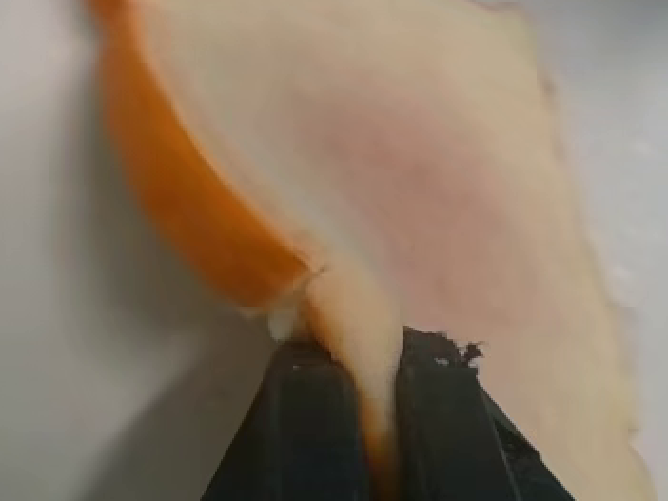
Between the spot at (x=288, y=480) and the crust at (x=172, y=170), the object deeper in the scene is the crust at (x=172, y=170).
Seen from the camera, the spot at (x=590, y=385) lies further off than the spot at (x=290, y=300) by about 5 cm.
The distance from the camera to the spot at (x=358, y=431) is 7 cm.
As far as I can tell, the spot at (x=320, y=14) is 14 cm from the camera.
